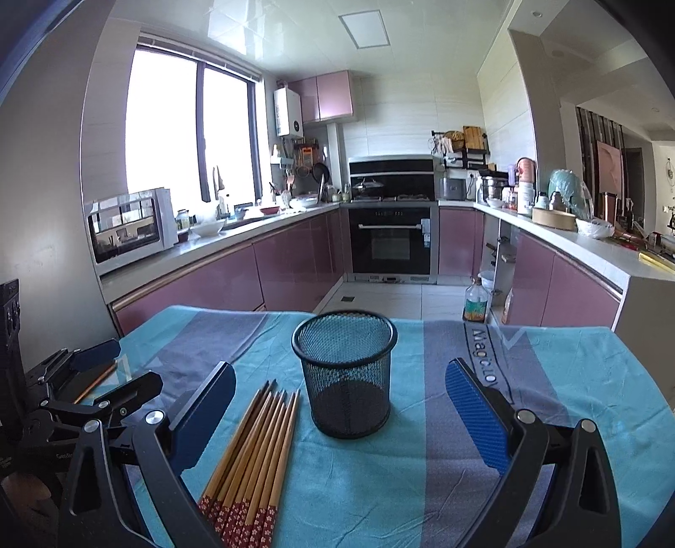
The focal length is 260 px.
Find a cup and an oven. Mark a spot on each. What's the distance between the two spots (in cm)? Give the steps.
Cup: pixel (346, 371), depth ≈ 18.3 cm
Oven: pixel (390, 240), depth ≈ 233.5 cm
Difference across the image ≈ 71.0 cm
Depth difference = 233.5 - 18.3 = 215.2 cm
Distance = √(difference across the image² + depth difference²) = √(71.0² + 215.2²) = 226.6 cm
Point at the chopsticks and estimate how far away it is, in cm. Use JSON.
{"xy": [257, 447], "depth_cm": 20.4}
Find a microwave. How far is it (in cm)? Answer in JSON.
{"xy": [131, 230], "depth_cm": 66.9}
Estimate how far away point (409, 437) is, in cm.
20.8
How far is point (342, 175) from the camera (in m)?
2.666
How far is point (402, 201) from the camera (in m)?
2.153
